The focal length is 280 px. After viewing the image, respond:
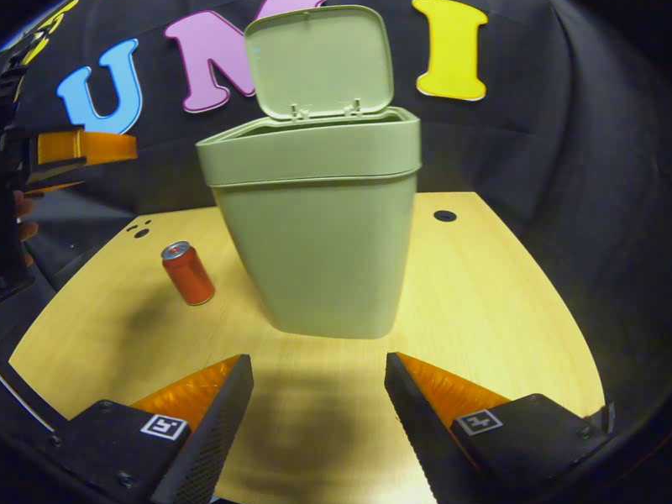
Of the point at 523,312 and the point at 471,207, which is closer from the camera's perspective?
the point at 523,312

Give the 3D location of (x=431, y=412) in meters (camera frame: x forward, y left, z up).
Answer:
(0.085, -0.039, -0.072)

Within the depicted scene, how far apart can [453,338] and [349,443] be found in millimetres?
205

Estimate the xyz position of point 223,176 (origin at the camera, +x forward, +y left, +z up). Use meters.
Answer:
(0.206, 0.094, 0.072)

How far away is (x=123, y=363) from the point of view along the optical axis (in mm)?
309

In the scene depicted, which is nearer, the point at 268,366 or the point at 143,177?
the point at 268,366

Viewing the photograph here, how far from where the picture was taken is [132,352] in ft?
1.086

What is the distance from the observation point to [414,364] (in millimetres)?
128

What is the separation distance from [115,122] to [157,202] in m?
0.355

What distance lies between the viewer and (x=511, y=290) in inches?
14.96

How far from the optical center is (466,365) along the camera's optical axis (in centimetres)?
28.9

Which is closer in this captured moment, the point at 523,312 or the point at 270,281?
the point at 270,281

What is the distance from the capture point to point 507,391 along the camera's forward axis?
242 millimetres

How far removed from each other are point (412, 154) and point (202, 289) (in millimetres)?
396

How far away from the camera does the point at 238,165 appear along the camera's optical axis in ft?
0.645

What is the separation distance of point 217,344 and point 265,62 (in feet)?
1.545

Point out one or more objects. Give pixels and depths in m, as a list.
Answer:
- wooden table (499, 306): 0.359 m
- pale green bin (314, 230): 0.233 m
- red pop can (187, 273): 0.384 m

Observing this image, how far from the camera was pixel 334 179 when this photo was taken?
0.194m
